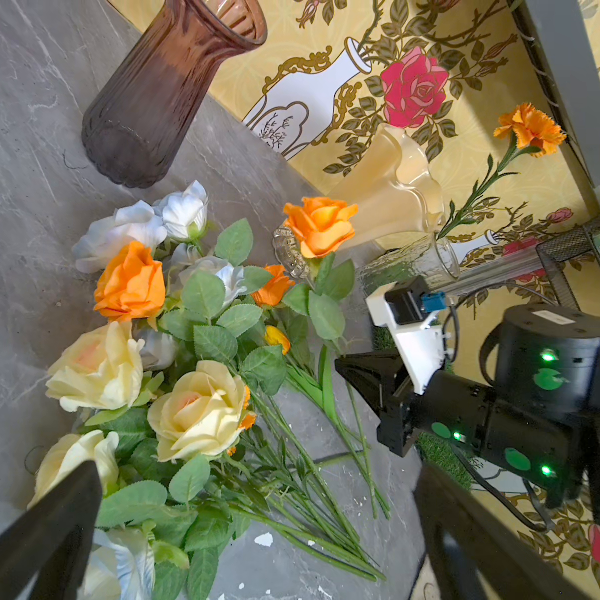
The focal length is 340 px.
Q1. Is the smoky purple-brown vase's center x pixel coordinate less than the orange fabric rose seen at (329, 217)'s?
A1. yes

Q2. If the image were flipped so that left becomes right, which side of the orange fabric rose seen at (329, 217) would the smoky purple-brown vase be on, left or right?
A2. right

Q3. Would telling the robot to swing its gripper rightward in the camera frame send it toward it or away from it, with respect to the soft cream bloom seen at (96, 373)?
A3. away from it

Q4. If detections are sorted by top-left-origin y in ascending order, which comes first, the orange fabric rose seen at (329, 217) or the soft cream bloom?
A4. the orange fabric rose

